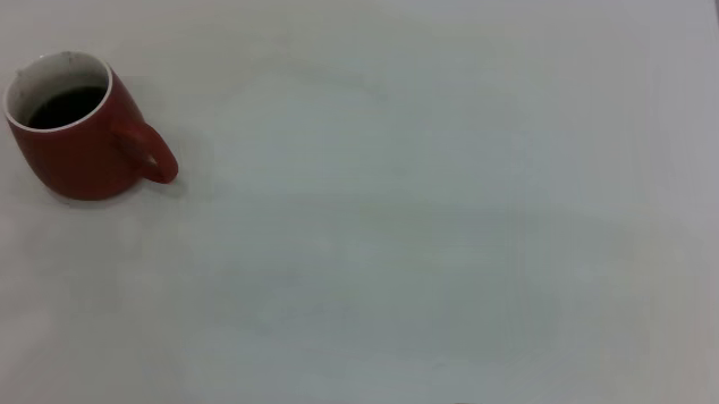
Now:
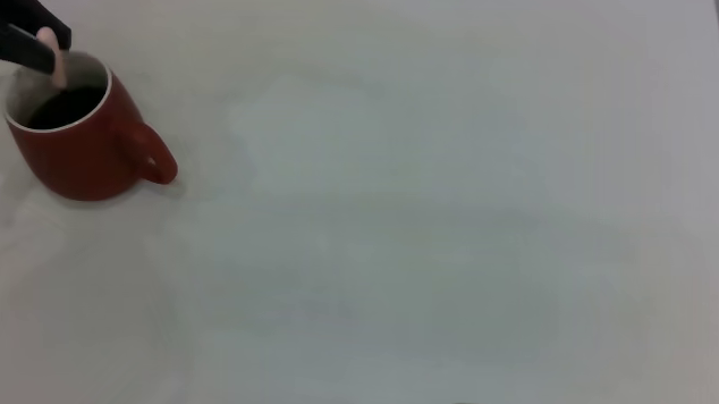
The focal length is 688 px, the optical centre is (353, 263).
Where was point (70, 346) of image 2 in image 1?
[71, 346]
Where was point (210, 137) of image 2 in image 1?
[210, 137]
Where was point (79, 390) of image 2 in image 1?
[80, 390]
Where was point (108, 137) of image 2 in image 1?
[108, 137]
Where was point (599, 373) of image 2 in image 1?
[599, 374]
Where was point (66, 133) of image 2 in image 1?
[66, 133]
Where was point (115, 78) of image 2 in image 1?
[116, 79]
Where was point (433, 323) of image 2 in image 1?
[434, 324]
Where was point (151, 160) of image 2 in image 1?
[152, 159]
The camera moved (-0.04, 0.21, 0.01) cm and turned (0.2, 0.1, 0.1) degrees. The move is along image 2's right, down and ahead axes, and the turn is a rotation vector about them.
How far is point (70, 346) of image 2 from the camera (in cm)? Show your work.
In image 1: (71, 346)
Lens distortion: small
Without the rotation = (71, 346) rotated by (-0.2, -0.1, -0.1) degrees = (70, 349)
Shift in y = 349 − 346 = 3 px, too small to triangulate
Depth by eye ≈ 50.8 cm
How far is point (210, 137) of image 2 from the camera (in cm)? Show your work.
In image 1: (210, 137)
Lens distortion: small
Without the rotation = (210, 137) rotated by (-0.2, -0.1, -0.1) degrees = (209, 140)
Shift in y = 140 − 137 = 3 px, too small to triangulate
Depth by eye ≈ 60.2 cm
